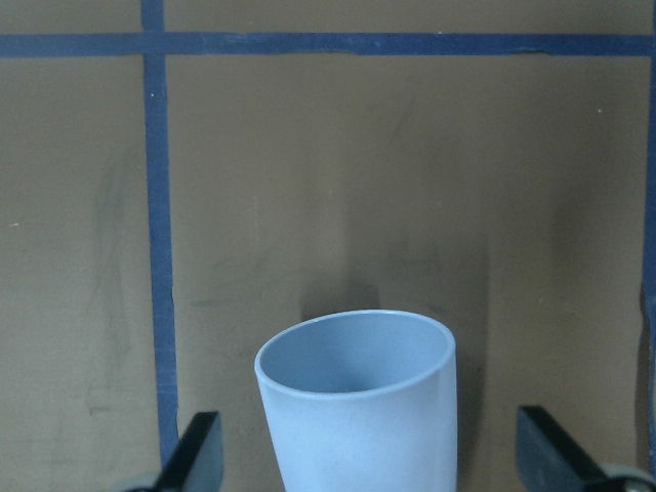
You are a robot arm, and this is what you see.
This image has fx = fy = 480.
Depth estimate for point [509, 387], please.
a: 0.45 m b: 0.23 m
Answer: b
Along the viewing direction, how far away is point [608, 463]?
a: 0.24 m b: 0.07 m c: 0.04 m d: 0.13 m
Answer: a
How far is point [131, 129] from me, looking through this camera?
a: 0.35 m b: 0.22 m c: 0.13 m
Answer: b
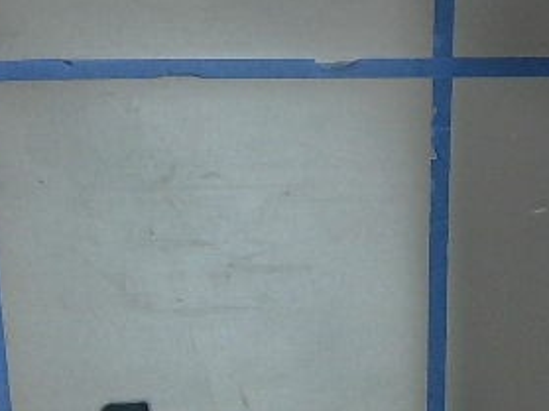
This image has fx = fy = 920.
Depth estimate for point [99, 128], please.
a: 0.48 m b: 0.68 m c: 0.33 m d: 0.98 m
Answer: a
Along the viewing direction, how far away is point [398, 142]?
a: 0.71 m b: 0.46 m c: 0.30 m d: 0.19 m
Answer: b
How far is point [429, 197] from me, looking through this camera?
a: 1.32 m b: 0.46 m c: 0.27 m d: 0.78 m
Answer: b
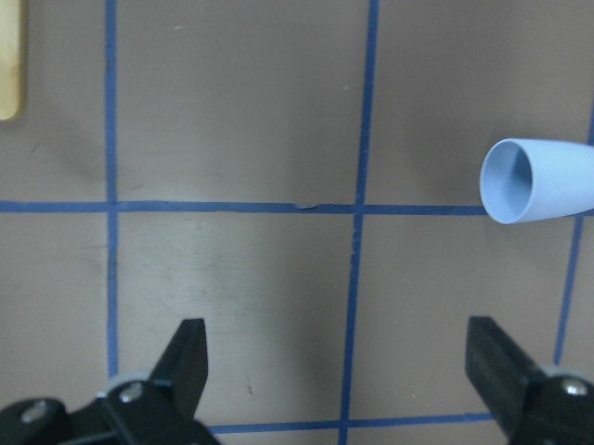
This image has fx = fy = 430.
Depth estimate for point [410, 321], please.
a: 0.08 m b: 0.46 m c: 0.26 m d: 0.15 m
Answer: b
Along the viewing direction, how far away is point [460, 176]?
a: 0.20 m b: 0.44 m
Answer: b
How far is point [196, 196] from me, looking through this camera?
a: 0.58 m b: 0.41 m
Answer: b
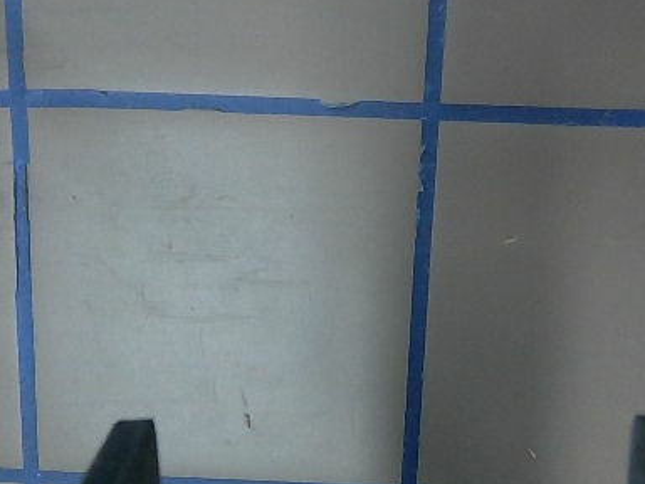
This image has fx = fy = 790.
Depth estimate for point [272, 375], please.
a: 0.73 m b: 0.48 m
Answer: b
Along the viewing direction, how far away is point [323, 286]?
a: 0.47 m b: 0.83 m
Answer: a
How far is point [635, 185] from me, looking through this camera?
a: 0.45 m b: 0.28 m
Answer: a
